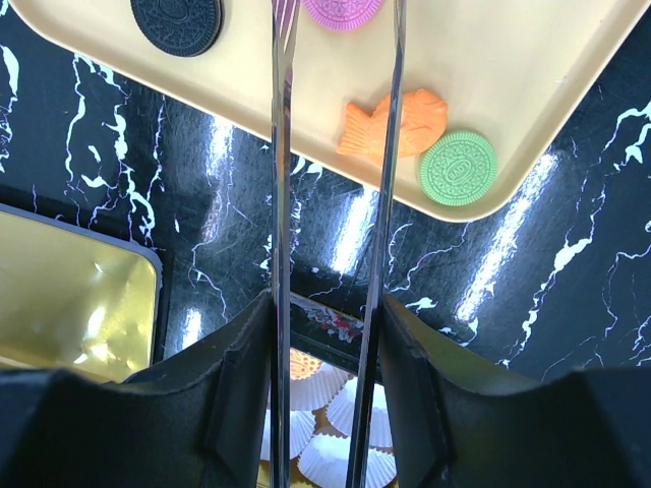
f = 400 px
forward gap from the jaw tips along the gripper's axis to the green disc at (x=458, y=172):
102 mm
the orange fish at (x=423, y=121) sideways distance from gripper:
53 mm right
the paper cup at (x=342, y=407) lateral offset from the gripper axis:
12 mm right
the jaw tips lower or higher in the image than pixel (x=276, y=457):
higher
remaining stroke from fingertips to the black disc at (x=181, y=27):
144 mm
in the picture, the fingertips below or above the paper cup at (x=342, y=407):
above
